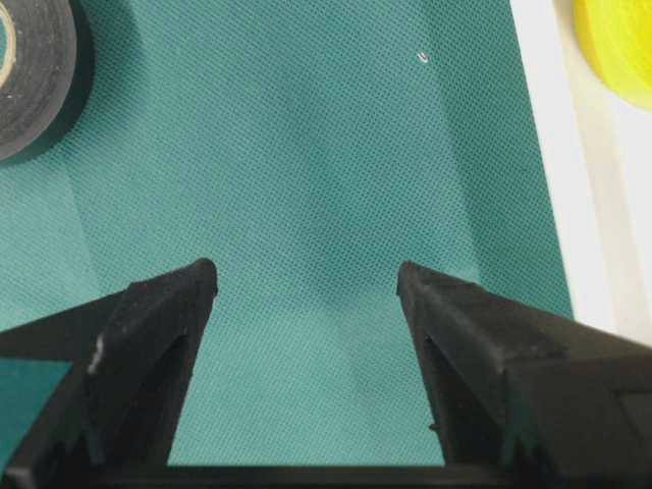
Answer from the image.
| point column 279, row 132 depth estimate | 0.210 m |
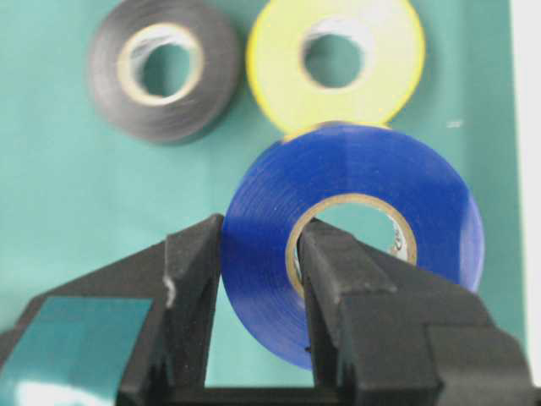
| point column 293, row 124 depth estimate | 0.241 m |
